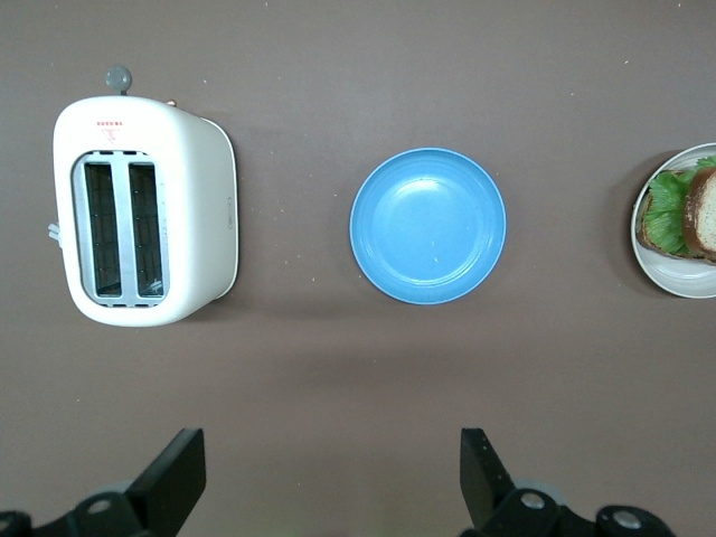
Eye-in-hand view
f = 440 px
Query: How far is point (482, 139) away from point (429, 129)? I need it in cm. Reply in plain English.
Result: The 3D distance between point (482, 139) and point (429, 129) comes to 7.0 centimetres.
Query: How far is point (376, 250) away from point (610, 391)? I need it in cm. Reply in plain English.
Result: The 3D distance between point (376, 250) and point (610, 391) comes to 38.9 centimetres.
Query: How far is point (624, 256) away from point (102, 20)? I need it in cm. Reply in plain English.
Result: The 3D distance between point (624, 256) and point (102, 20) comes to 73.2 centimetres.
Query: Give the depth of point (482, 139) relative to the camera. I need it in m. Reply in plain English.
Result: Point (482, 139) appears at a camera distance of 0.552 metres.
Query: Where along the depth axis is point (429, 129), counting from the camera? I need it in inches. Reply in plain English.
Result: The distance between the lens and point (429, 129) is 21.7 inches.
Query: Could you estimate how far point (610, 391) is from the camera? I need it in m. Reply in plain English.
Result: Point (610, 391) is at a depth of 0.609 metres.
